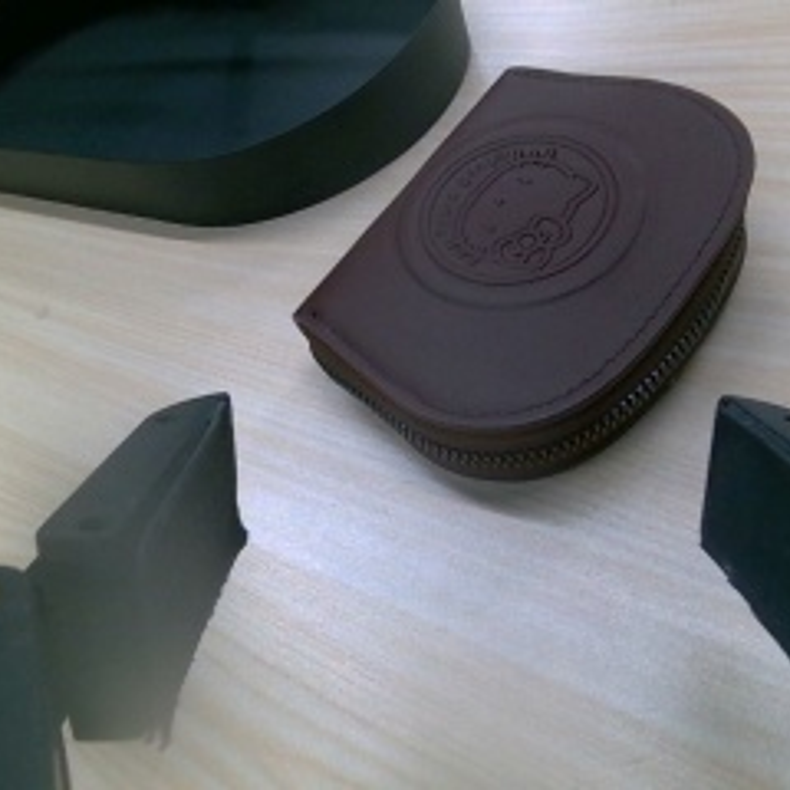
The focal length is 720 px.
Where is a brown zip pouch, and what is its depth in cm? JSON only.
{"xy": [508, 317], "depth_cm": 15.8}
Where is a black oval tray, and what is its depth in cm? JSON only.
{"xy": [195, 110], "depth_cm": 30.8}
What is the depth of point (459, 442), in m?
0.15
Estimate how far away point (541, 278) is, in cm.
16.1
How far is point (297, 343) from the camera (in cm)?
21.2
